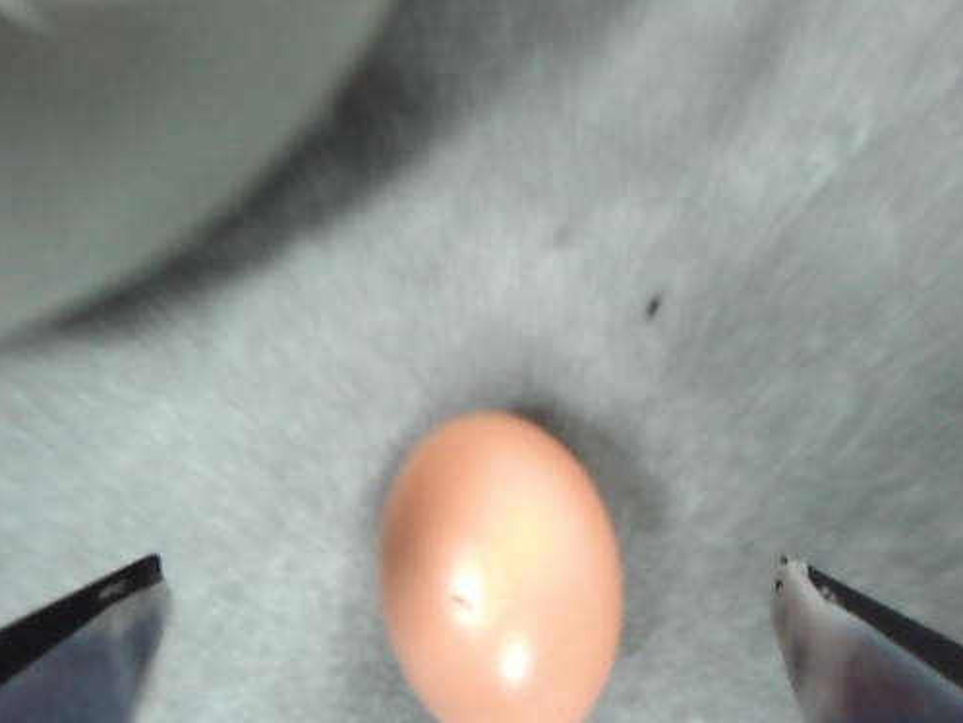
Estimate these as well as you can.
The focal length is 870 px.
- Robot self-check: advance 3 centimeters in gripper direction; still short of the egg? Answer yes or no.
= No.
- How much do the fingers need to go left or right to get in line with the egg? Report lengths in centimetres.
= right by 0.5
